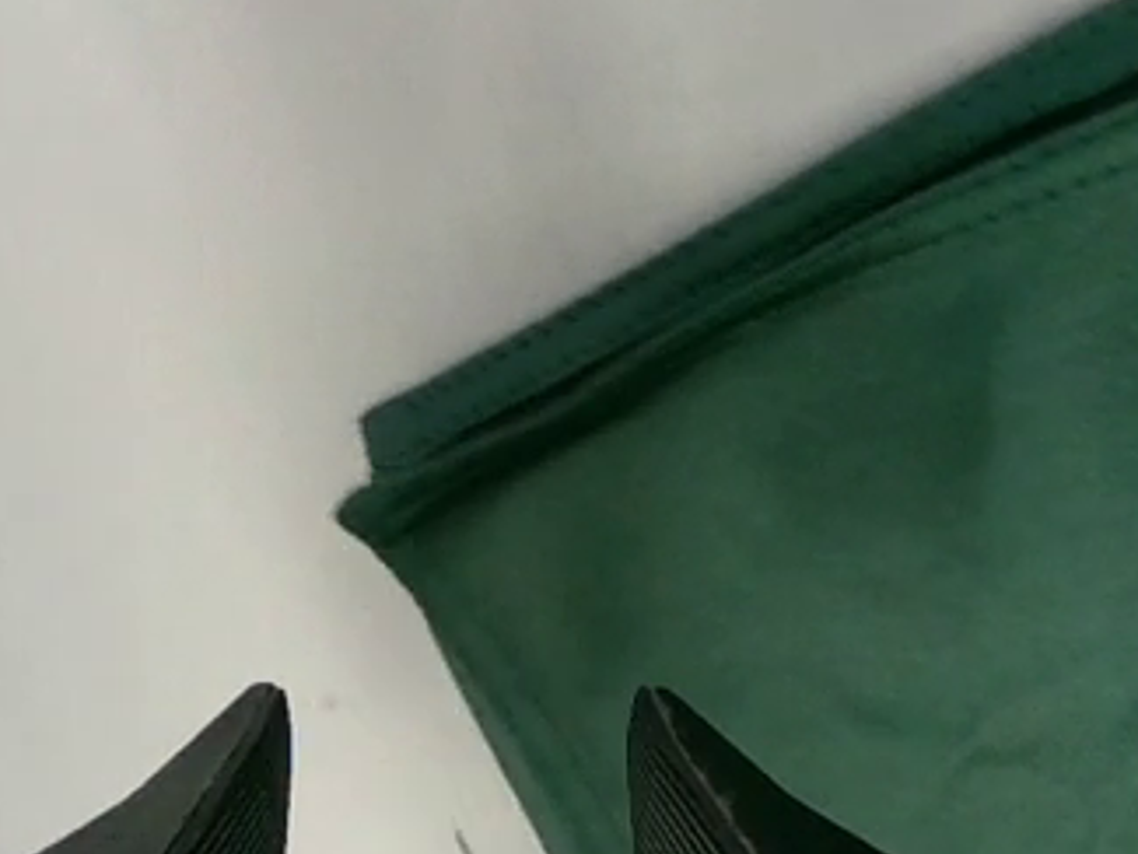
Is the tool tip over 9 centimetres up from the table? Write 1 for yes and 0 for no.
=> 0.
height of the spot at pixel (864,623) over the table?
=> Its height is 0 centimetres.
